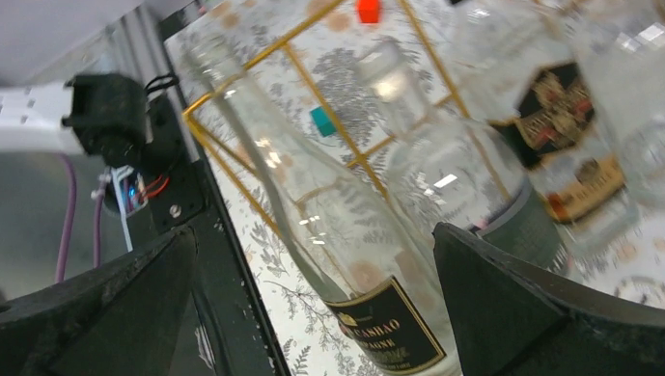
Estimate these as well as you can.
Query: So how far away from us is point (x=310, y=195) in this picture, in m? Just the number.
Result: 0.283
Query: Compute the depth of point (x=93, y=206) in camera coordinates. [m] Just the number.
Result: 0.557
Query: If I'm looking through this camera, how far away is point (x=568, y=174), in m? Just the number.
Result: 0.306
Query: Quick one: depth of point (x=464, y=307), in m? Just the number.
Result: 0.121
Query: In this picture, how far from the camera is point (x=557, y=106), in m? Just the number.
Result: 0.285
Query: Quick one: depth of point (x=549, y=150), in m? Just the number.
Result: 0.296
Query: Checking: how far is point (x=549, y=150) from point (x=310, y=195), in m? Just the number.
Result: 0.170
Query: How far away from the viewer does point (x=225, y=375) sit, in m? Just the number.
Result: 0.426
